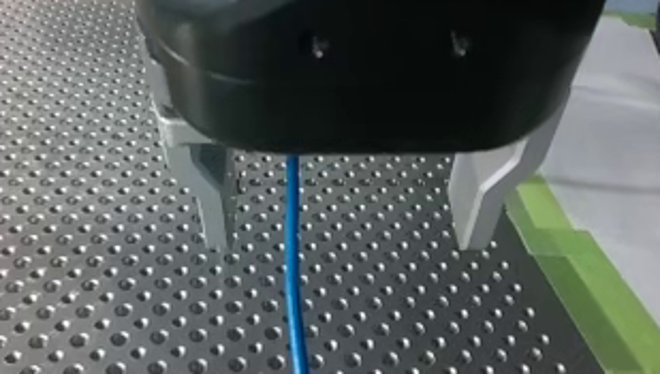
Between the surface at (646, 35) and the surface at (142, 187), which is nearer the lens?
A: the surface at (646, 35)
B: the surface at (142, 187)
B
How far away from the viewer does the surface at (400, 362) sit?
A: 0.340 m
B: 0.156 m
A
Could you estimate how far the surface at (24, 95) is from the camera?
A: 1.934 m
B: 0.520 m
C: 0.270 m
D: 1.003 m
B
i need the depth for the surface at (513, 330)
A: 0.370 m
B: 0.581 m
A
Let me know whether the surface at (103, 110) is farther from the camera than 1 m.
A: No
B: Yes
A
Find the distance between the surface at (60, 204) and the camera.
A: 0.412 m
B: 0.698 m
A
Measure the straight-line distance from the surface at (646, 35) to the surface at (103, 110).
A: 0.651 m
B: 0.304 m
A
